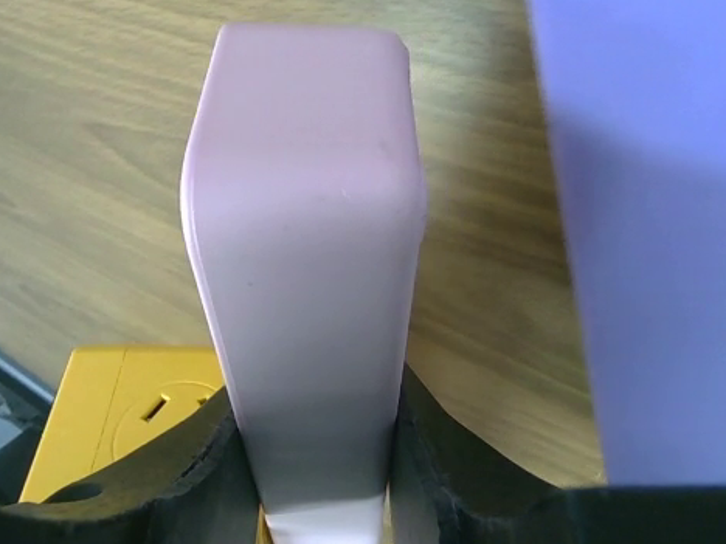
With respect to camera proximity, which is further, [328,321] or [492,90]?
[492,90]

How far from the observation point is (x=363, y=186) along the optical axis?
0.071 m

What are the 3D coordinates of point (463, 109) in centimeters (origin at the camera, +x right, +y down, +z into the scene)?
(2.4, -3.9, 14.9)

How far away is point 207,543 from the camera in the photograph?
82 millimetres

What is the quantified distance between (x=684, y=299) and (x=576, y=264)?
0.016 meters

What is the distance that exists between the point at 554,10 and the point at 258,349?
60mm

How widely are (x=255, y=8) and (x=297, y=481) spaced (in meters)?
0.124

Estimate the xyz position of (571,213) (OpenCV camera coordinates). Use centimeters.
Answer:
(3.1, -0.9, 9.2)

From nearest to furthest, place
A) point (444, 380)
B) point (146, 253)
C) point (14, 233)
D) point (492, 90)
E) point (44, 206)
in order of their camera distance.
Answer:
point (492, 90), point (444, 380), point (146, 253), point (44, 206), point (14, 233)

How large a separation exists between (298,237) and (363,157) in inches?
0.48

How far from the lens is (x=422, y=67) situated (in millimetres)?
149

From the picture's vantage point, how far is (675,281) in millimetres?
89

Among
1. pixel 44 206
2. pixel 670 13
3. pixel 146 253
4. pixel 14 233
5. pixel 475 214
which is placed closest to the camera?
pixel 670 13

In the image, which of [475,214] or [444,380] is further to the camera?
[444,380]

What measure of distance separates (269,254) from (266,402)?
32 mm

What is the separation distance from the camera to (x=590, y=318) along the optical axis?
10.0 cm

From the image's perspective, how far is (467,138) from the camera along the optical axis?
0.152 metres

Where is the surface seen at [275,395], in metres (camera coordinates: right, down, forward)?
(-0.014, 0.020, 0.096)

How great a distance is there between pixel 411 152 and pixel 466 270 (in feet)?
0.338

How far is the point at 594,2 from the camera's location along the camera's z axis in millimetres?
76

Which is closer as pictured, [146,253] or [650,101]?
[650,101]

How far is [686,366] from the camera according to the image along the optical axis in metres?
0.095

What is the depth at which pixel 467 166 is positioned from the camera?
15.7 centimetres
